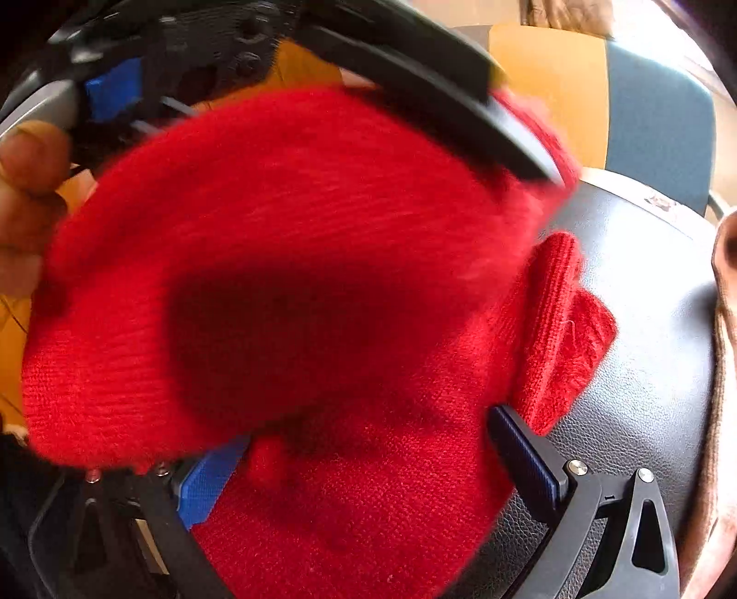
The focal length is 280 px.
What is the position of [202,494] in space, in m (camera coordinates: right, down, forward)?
(-0.054, 0.057, 0.069)

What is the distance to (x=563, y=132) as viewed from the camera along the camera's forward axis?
536 mm

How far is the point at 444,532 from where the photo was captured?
7.9 centimetres

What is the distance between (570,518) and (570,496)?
0.040ft

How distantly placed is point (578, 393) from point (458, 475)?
75mm

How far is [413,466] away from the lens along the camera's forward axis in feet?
0.31

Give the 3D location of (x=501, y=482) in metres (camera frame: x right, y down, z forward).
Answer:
(0.054, 0.064, 0.091)

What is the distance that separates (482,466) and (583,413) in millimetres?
62

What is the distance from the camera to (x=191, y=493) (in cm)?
6.2

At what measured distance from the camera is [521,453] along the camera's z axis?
0.08 metres

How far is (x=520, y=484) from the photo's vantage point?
0.08 meters

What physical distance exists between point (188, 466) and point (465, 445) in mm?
102

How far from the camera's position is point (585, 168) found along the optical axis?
19.01 inches

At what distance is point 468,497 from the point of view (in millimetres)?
87

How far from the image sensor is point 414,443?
10.0cm

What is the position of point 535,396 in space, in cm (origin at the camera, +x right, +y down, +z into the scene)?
(7.1, 3.1, 10.2)
